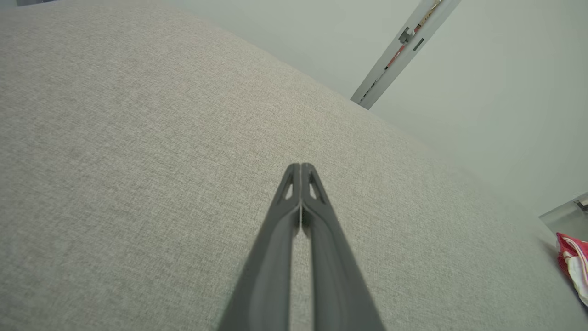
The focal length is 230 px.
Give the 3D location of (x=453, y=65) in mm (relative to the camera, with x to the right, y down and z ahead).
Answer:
(437, -255, 604)

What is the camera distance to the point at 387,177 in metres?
0.283

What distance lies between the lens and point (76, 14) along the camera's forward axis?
0.240 metres

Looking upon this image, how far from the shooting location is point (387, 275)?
0.191 m

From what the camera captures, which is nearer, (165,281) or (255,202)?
(165,281)

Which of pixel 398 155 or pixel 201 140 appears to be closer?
pixel 201 140

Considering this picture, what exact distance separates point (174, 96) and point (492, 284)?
1.291ft

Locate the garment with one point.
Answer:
(573, 261)

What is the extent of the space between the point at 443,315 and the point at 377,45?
612mm

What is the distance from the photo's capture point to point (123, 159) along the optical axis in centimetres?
15.4

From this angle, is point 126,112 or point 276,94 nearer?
point 126,112

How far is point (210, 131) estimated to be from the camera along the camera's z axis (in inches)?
8.02

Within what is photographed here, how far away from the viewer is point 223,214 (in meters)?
0.163

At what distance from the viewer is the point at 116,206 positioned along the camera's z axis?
0.136m

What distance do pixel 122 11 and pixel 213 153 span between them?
263 millimetres

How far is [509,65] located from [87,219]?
2.895 feet

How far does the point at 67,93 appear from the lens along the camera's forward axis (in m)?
0.167

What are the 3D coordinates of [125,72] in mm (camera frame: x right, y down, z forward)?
(-161, -81, 207)
